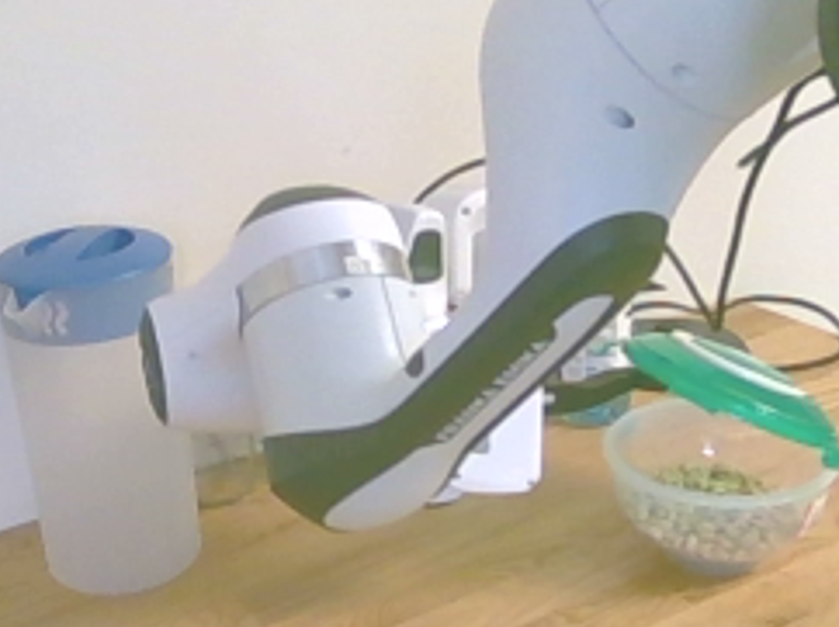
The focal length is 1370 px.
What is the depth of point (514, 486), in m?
0.881
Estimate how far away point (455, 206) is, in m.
0.818
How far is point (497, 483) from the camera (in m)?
0.874
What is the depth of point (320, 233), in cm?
69.8
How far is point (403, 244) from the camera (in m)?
0.716
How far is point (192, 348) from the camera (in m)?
0.746
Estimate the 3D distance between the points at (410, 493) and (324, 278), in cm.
11.6
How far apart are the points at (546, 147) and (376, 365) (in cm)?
17.4
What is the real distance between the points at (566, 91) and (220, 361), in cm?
29.0
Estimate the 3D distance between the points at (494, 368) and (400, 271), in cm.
12.5
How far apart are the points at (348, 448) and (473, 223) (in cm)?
22.0
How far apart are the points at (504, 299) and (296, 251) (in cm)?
15.5
